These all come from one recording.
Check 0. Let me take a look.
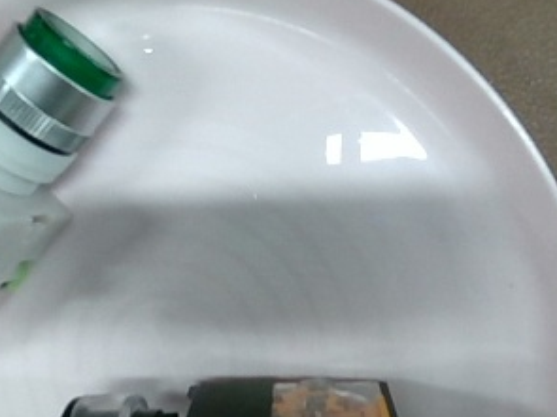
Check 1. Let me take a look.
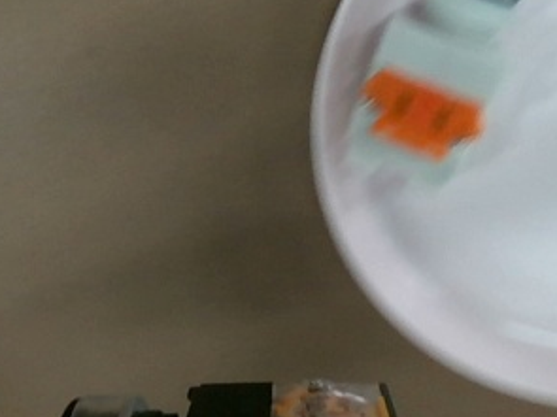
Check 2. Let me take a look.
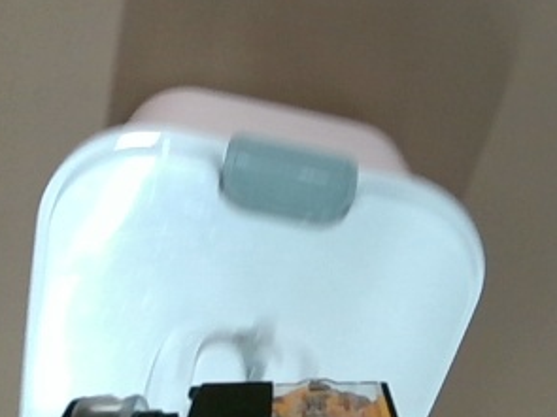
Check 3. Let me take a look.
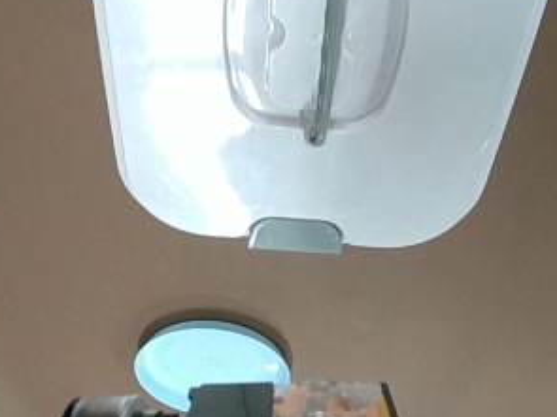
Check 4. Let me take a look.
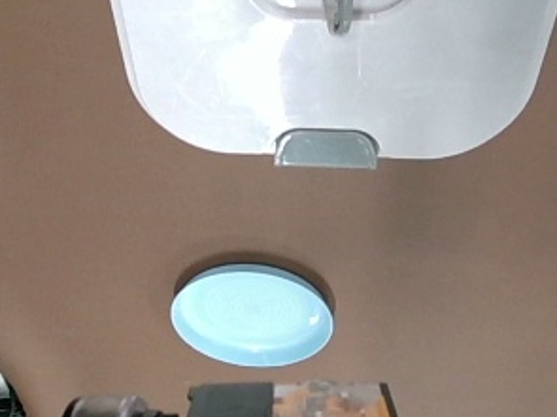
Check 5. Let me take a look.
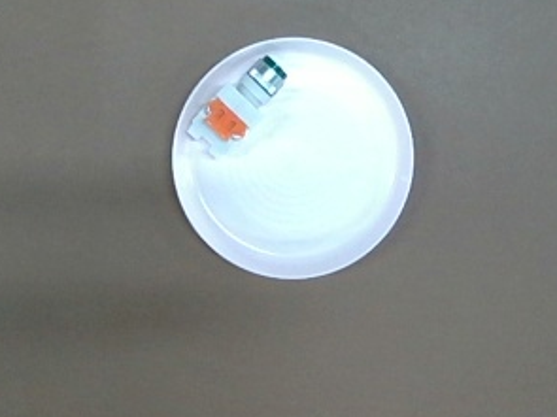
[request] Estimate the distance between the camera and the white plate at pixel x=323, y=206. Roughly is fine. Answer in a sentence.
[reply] The distance between the lens and the white plate at pixel x=323, y=206 is 580 millimetres.
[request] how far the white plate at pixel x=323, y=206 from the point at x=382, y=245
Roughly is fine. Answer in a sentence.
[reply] The actual distance between the white plate at pixel x=323, y=206 and the point at x=382, y=245 is close to 58 millimetres.
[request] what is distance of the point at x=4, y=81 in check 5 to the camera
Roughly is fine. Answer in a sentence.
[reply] The camera is separated from the point at x=4, y=81 in check 5 by 565 millimetres.
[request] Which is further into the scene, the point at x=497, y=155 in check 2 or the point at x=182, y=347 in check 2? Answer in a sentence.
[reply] Seen from the camera, of the point at x=497, y=155 in check 2 and the point at x=182, y=347 in check 2 the further one is the point at x=497, y=155 in check 2.
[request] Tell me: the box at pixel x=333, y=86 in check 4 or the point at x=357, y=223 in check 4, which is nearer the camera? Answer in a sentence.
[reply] Between the box at pixel x=333, y=86 in check 4 and the point at x=357, y=223 in check 4, the lens is nearest to the box at pixel x=333, y=86 in check 4.
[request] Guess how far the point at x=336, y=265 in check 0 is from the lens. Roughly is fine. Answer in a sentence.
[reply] The point at x=336, y=265 in check 0 is at a depth of 164 millimetres.
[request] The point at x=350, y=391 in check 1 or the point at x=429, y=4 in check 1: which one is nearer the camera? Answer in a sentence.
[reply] Between the point at x=350, y=391 in check 1 and the point at x=429, y=4 in check 1, the one closer to the camera is the point at x=350, y=391 in check 1.
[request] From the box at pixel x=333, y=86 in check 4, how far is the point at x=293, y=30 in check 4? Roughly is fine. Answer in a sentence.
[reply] The box at pixel x=333, y=86 in check 4 and the point at x=293, y=30 in check 4 sit about 43 millimetres from each other.
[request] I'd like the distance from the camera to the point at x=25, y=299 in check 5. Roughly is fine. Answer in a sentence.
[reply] The camera is separated from the point at x=25, y=299 in check 5 by 589 millimetres.
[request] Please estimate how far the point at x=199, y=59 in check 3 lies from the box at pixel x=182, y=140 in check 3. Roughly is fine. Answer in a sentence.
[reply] In the real scene, the point at x=199, y=59 in check 3 and the box at pixel x=182, y=140 in check 3 are separated by 60 millimetres, point to point.
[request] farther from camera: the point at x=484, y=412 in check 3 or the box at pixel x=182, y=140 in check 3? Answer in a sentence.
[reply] Looking at the point at x=484, y=412 in check 3 and the box at pixel x=182, y=140 in check 3, the one further back is the point at x=484, y=412 in check 3.
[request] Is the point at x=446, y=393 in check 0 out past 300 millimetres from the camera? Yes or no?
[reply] No
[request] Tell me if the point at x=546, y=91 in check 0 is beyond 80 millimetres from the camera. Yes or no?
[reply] Yes
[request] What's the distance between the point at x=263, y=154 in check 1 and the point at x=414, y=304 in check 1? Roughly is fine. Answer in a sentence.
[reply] The direct distance between the point at x=263, y=154 in check 1 and the point at x=414, y=304 in check 1 works out to 75 millimetres.
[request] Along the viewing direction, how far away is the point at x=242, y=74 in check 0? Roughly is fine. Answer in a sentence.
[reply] The camera sees the point at x=242, y=74 in check 0 at a depth of 163 millimetres.
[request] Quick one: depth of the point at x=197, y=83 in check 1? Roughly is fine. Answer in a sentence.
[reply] The depth of the point at x=197, y=83 in check 1 is 256 millimetres.
